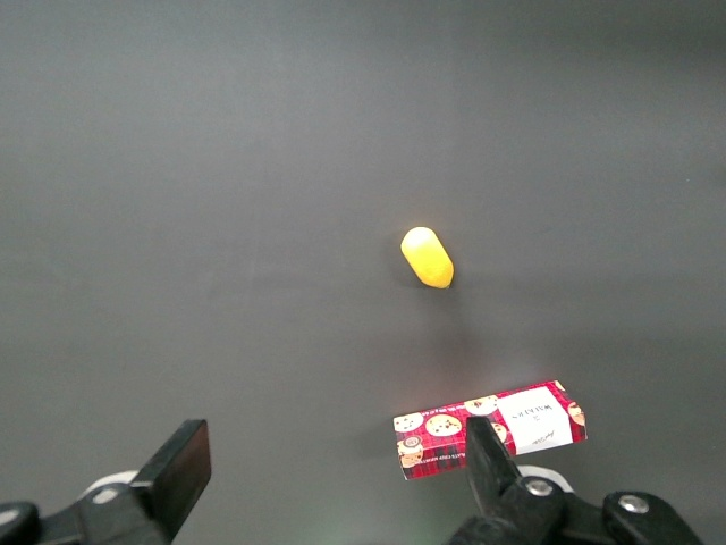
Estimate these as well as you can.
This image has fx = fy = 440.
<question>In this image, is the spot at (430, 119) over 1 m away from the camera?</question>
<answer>No.</answer>
